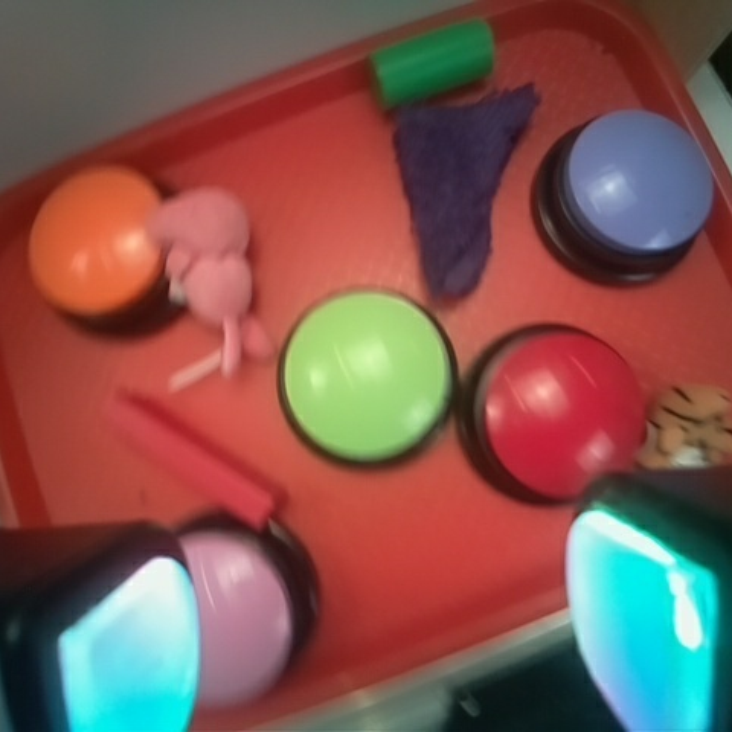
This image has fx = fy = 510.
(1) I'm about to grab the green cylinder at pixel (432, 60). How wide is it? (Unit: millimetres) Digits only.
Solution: 30
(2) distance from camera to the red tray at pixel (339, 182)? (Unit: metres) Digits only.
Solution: 0.270
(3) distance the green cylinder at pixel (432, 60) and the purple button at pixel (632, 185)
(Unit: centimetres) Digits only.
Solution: 11.8
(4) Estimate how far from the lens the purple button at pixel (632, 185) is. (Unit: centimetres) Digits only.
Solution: 22.9
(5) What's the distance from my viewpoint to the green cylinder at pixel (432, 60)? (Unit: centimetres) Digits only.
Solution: 24.9
